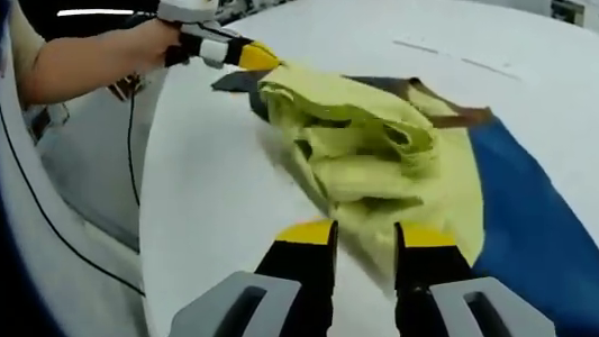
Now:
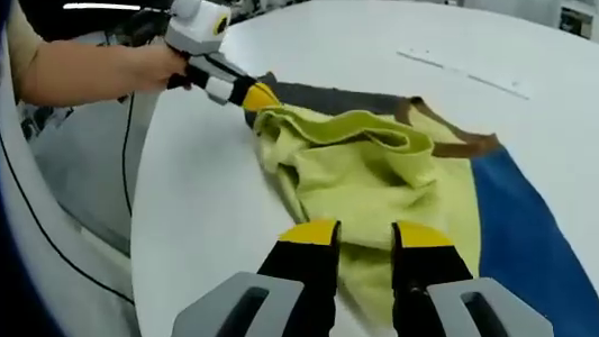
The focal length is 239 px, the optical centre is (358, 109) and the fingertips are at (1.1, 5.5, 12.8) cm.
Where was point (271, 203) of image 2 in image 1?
[279, 180]
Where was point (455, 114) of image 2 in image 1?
[451, 93]
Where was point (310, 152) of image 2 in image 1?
[313, 129]
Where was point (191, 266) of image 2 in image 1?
[200, 250]
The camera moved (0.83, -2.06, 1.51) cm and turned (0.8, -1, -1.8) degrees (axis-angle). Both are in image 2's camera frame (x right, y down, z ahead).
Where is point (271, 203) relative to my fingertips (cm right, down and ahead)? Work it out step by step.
Same point in image 1: (279, 180)
Lens distortion: too large to triangulate
Estimated depth ~ 20.9 cm
Right of the camera ~ -8.4 cm
Down from the camera ~ 9.2 cm
Offset = (right, down, depth) - fingertips = (-8.4, 9.2, 20.9) - (1.1, 5.5, 12.8) = (-9.5, 3.7, 8.1) cm
Between the fingers? no
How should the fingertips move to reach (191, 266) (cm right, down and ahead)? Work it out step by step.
Same point in image 1: (200, 250)
Lens distortion: too large to triangulate
Estimated depth ~ 14.4 cm
Right of the camera ~ -15.4 cm
Down from the camera ~ 14.6 cm
Offset = (right, down, depth) - fingertips = (-15.4, 14.6, 14.4) - (1.1, 5.5, 12.8) = (-16.5, 9.1, 1.6) cm
Between the fingers? no
